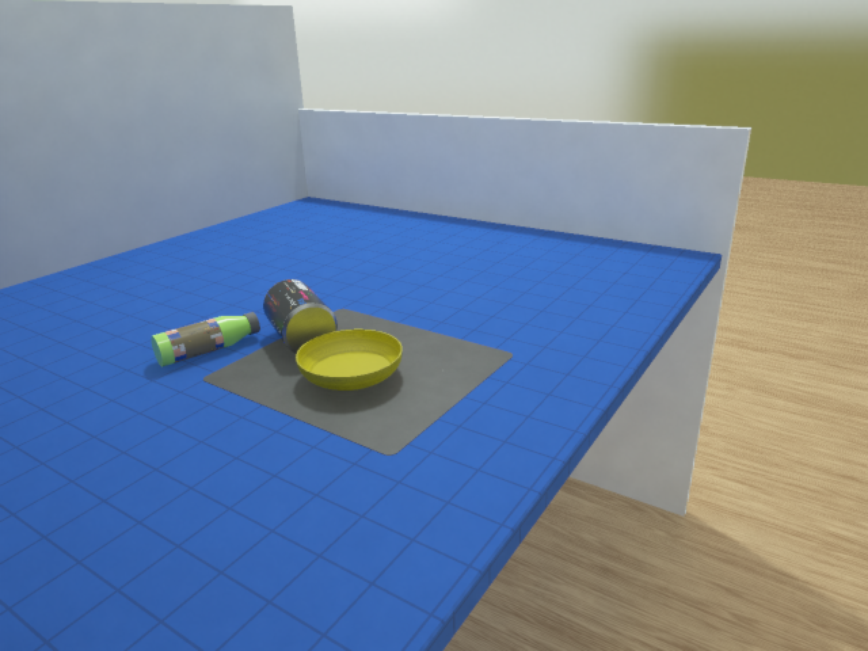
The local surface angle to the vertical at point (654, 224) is 0°.
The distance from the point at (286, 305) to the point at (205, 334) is 0.12 metres.
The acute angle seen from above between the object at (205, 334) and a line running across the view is 38°.
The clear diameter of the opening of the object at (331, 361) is 0.13 metres.
